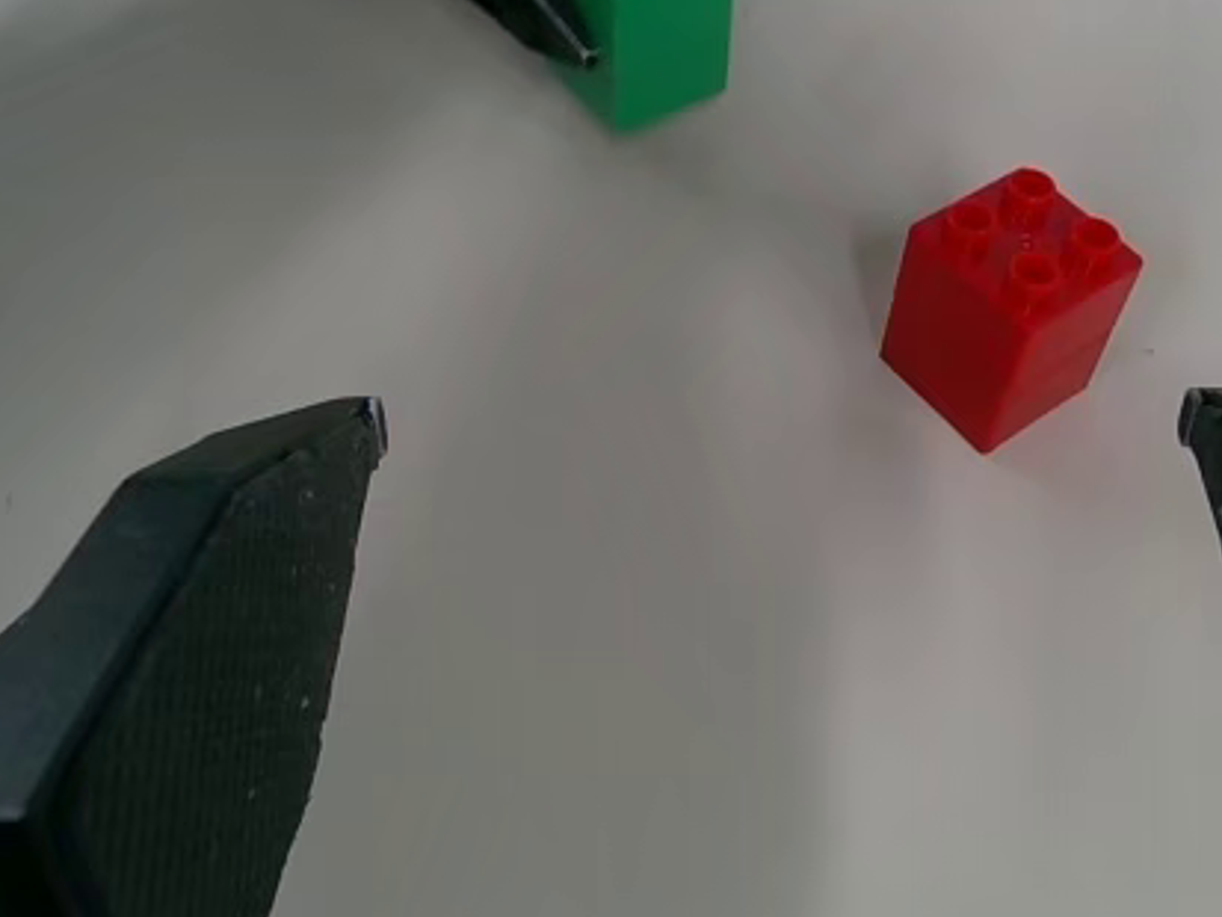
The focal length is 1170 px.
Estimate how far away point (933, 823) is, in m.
0.186
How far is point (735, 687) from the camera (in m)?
0.201
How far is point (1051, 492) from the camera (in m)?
0.229
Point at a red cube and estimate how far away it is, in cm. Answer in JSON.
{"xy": [1004, 306], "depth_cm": 20.6}
